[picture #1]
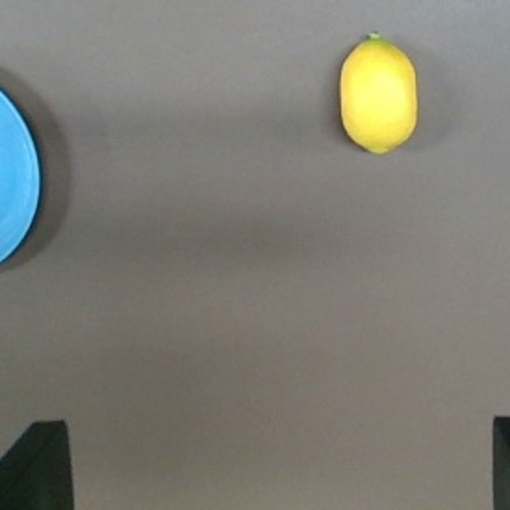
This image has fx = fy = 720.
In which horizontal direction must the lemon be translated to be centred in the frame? Left
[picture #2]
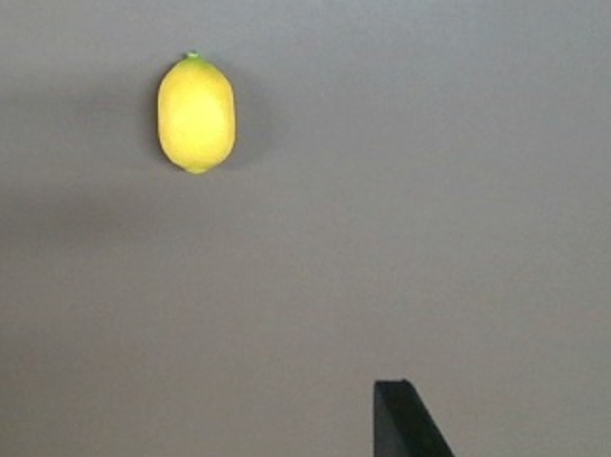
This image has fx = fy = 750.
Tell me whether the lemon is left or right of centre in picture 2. Left
